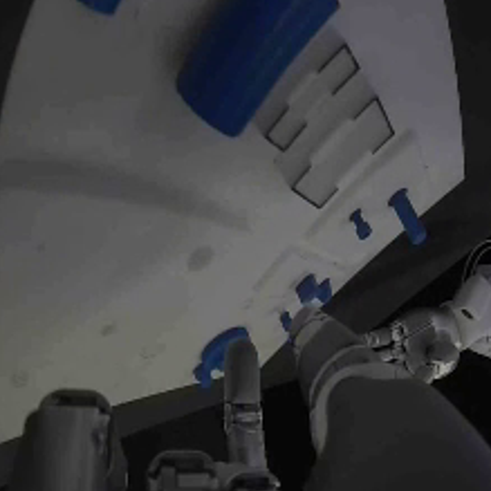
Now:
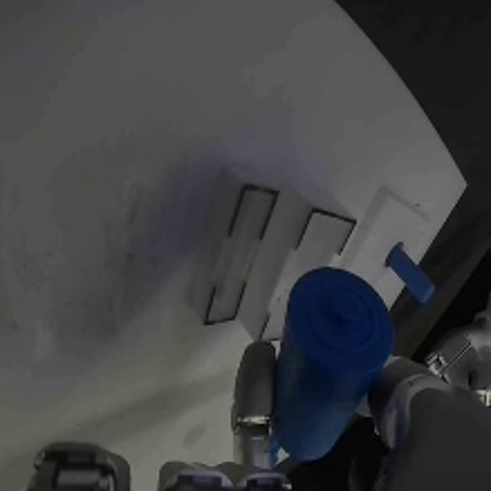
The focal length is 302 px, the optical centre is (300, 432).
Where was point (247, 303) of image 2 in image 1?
[299, 144]
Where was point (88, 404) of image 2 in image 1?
[136, 150]
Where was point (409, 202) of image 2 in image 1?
[422, 159]
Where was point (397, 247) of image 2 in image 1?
[403, 192]
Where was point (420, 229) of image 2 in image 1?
[422, 190]
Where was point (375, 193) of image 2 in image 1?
[405, 130]
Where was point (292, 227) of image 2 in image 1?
[354, 103]
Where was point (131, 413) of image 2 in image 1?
[160, 193]
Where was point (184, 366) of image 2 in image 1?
[221, 177]
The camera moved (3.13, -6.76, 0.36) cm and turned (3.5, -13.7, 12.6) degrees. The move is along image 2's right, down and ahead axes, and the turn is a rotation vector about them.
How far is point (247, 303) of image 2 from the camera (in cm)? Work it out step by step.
Same point in image 1: (299, 144)
Lens distortion: too large to triangulate
Depth ≈ 14.0 cm
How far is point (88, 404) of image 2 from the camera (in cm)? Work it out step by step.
Same point in image 1: (136, 150)
Lens distortion: too large to triangulate
Depth ≈ 11.8 cm
